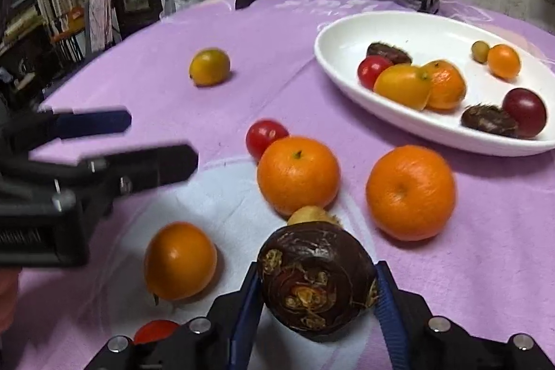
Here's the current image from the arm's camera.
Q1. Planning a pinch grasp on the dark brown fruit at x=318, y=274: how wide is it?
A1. 4.2 cm.

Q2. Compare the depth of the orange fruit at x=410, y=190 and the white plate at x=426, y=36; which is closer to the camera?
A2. The orange fruit.

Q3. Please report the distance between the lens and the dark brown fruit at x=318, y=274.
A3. 9.6 cm.

